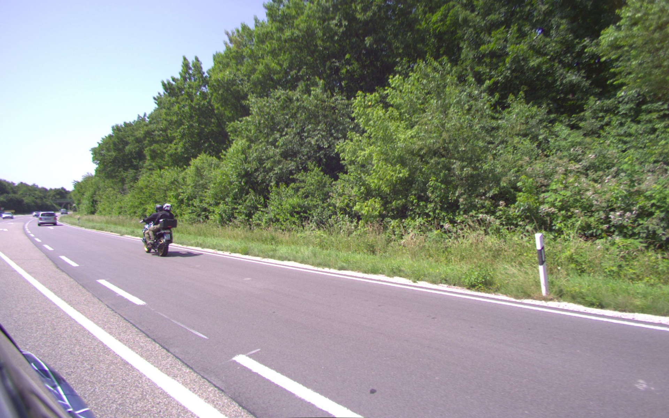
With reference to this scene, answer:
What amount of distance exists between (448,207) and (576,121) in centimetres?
1017

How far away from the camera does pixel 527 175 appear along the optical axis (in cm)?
1055

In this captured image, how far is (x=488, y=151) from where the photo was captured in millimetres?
10579

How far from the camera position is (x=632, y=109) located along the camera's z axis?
1599 cm

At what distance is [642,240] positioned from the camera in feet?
23.0

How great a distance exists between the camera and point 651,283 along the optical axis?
6062 mm

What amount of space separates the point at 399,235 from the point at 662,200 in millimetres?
6611

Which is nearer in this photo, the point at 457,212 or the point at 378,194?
the point at 457,212

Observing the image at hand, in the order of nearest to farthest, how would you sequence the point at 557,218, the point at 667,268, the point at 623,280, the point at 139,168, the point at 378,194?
the point at 623,280 < the point at 667,268 < the point at 557,218 < the point at 378,194 < the point at 139,168

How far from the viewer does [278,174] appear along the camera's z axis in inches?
785

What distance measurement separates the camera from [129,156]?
75417 mm

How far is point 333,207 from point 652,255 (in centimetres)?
1069

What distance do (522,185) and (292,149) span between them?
12442 mm

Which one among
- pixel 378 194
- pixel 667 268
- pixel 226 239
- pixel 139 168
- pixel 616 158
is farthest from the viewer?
pixel 139 168

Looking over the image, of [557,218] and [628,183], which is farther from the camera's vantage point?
[557,218]

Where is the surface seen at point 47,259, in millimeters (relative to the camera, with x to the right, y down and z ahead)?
(-9067, 1627, 11192)

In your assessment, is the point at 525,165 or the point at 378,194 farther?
the point at 378,194

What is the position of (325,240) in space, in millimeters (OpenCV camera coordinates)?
(-153, 1172, 12688)

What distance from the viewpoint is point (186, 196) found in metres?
25.7

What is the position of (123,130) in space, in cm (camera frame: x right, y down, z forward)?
(-4535, -1655, 7641)

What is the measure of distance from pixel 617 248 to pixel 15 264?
1582 cm

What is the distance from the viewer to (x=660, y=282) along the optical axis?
599 cm

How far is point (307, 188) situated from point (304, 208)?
3.24 metres
